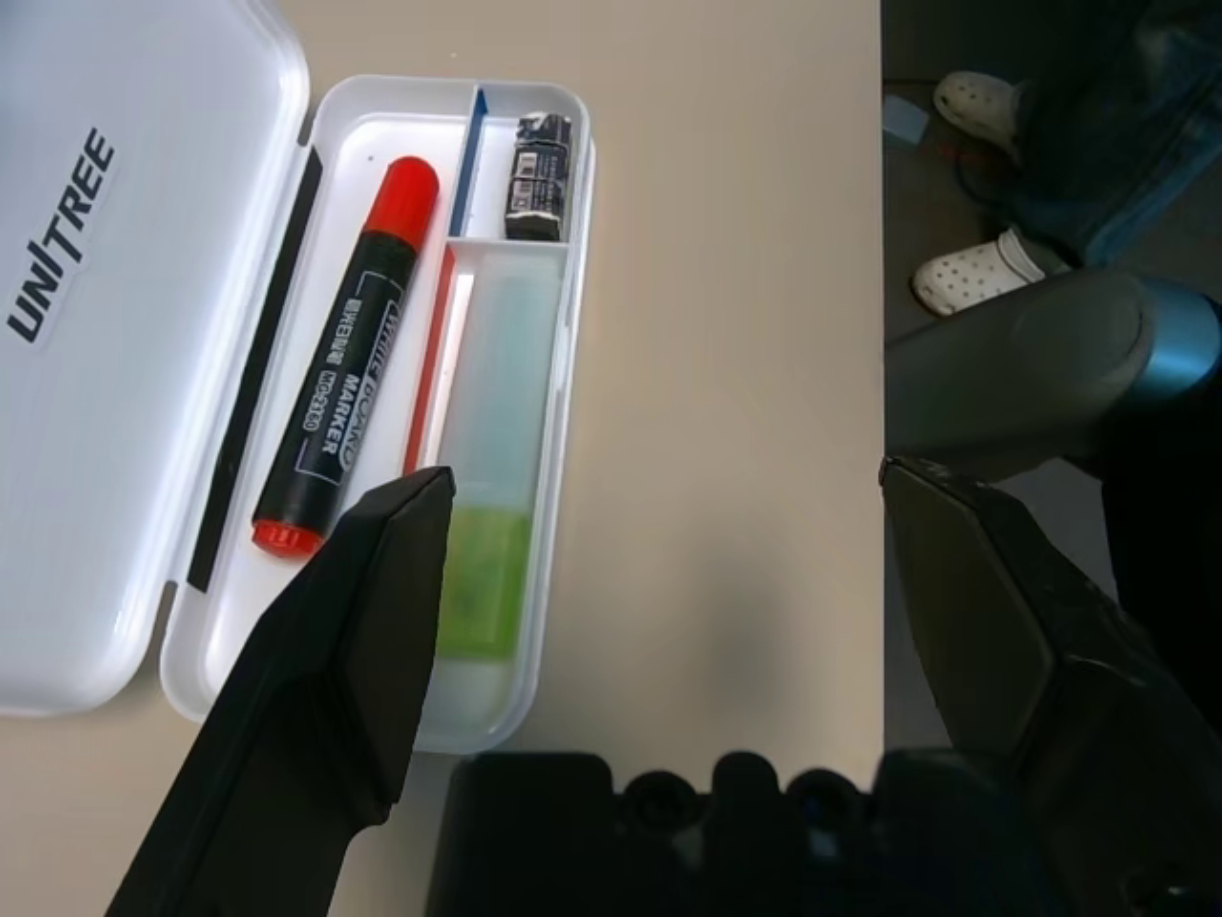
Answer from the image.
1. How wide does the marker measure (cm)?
1.9 cm
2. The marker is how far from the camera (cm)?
20.2 cm
